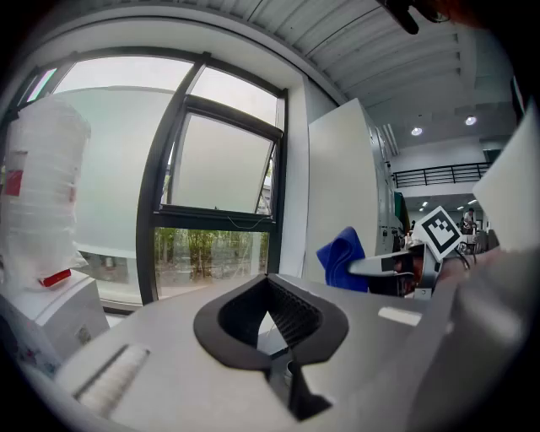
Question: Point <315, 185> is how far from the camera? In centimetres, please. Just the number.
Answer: 78.9

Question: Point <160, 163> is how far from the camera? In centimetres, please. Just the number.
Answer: 57.8

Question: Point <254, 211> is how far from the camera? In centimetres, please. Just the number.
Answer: 125.3

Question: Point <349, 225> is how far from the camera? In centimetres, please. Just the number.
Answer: 58.0

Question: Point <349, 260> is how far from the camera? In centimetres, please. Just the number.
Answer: 18.5

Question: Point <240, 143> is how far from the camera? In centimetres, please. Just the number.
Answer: 101.7

